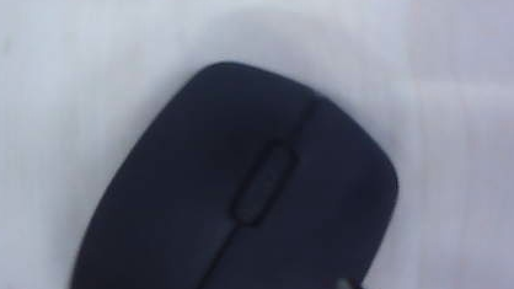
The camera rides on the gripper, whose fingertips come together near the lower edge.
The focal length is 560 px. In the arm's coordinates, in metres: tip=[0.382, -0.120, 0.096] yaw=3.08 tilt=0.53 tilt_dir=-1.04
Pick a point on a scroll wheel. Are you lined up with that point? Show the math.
Scroll wheel: pixel (258, 185)
Going straight down, the gripper lands at: (177, 225)
Gap right in the image ~ 0.017 m
Gap up in the image ~ 0.010 m
Image right, in the arm's axes = (cos(yaw), sin(yaw)) = (cos(3.08), sin(3.08)) = (-0.998, 0.062)
Image up, in the arm's axes = (-sin(yaw), cos(yaw)) = (-0.062, -0.998)
Move = gap right * image right + gap up * image up = 0.017 * (-0.998, 0.062) + 0.010 * (-0.062, -0.998) = (-0.018, -0.009) m
New position = tip + move = (0.382, -0.120) + (-0.018, -0.009) = (0.364, -0.129) m
Distance to move = sqrt((-0.018)**2 + (-0.009)**2) = 0.02012 m
Lined up (within 0.02 m)? 0.02012 >= 0.02, so no
